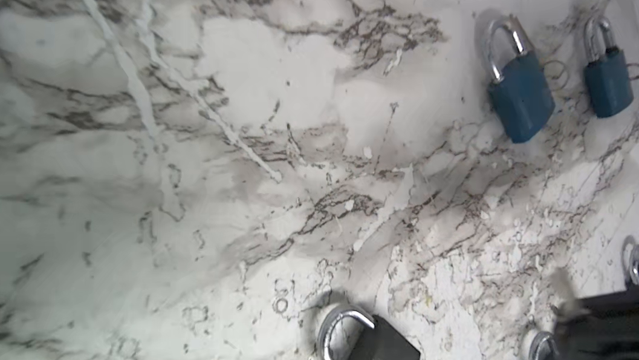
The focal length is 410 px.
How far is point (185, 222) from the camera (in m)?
0.142
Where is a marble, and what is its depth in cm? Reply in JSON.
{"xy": [115, 121], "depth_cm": 13.1}
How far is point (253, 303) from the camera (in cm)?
15.3
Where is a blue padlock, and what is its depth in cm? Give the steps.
Position in the image: (606, 72)
Endpoints: (594, 18), (614, 114)
Size in pixels = sqrt((614 - 594)^2 + (114 - 18)^2) = 98 px
Real size: about 6.3 cm
Distance = focal length * real size / size in pixels = 410 * 6.3 / 98 = 26.4 cm
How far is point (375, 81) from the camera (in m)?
0.186
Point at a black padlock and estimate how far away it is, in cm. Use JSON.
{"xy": [381, 353], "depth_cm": 16.7}
